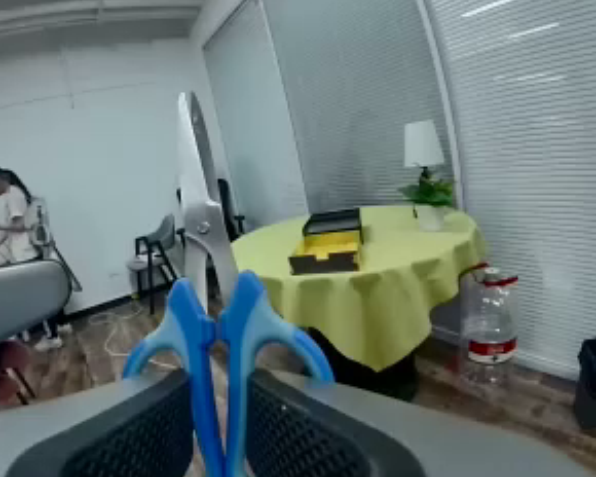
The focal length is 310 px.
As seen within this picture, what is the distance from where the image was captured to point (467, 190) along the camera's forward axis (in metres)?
1.355

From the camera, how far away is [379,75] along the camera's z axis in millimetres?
1478

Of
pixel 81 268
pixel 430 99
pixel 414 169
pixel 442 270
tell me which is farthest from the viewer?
pixel 81 268

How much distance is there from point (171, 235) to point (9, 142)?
1.734 m

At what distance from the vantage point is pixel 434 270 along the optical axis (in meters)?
0.850

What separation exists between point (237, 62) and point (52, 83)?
175.1cm

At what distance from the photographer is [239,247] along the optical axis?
51.17 inches

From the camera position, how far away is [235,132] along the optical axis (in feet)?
8.812

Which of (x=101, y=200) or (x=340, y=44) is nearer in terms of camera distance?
(x=340, y=44)

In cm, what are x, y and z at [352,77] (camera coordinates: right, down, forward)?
(32.7, -87.0, 159.8)

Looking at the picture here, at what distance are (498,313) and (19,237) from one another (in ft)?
9.194

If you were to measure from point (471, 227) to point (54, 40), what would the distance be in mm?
3479

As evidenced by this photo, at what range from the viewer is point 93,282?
2455mm

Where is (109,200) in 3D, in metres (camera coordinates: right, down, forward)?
(-1.715, -0.335, 2.491)

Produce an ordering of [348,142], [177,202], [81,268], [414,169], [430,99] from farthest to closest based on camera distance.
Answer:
1. [177,202]
2. [81,268]
3. [348,142]
4. [414,169]
5. [430,99]

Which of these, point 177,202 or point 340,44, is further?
point 177,202

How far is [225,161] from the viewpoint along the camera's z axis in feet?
9.775

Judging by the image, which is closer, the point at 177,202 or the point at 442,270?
the point at 442,270

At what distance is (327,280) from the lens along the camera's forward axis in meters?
0.844

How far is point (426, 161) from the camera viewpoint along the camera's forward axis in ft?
3.885

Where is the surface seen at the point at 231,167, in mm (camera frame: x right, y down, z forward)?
(-639, -695, 2933)

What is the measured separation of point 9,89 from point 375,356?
10.944 feet

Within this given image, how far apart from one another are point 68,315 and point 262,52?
2824 millimetres
